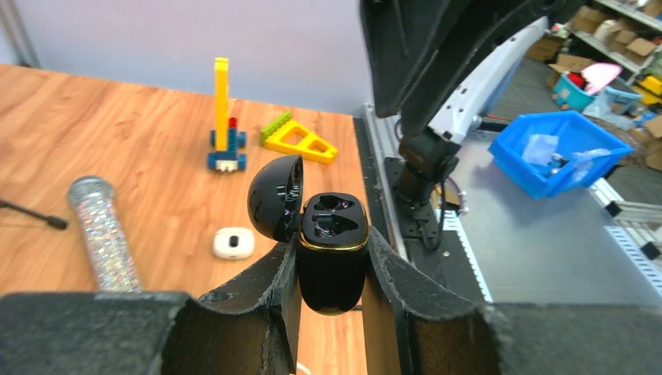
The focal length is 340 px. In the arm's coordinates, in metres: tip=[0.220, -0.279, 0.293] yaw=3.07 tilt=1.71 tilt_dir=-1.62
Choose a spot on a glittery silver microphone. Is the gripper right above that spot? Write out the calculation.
Glittery silver microphone: at (90, 193)
Going straight down, the gripper lands: below the picture
Error right in the picture: about -0.279 m
Error up in the picture: about 0.210 m
Picture right, in the arm's axes = (cos(yaw), sin(yaw)) = (cos(3.07), sin(3.07)) = (-0.997, 0.072)
Picture up, in the arm's axes = (-sin(yaw), cos(yaw)) = (-0.072, -0.997)
Move = error right * picture right + error up * picture up = -0.279 * (-0.997, 0.072) + 0.210 * (-0.072, -0.997) = (0.263, -0.229) m
Target = tip + move = (0.220, -0.279) + (0.263, -0.229) = (0.483, -0.508) m
Length of the move = sqrt(0.263^2 + (-0.229)^2) = 0.349 m
Lined up (within 0.02 m)? 0.349 >= 0.02, so no
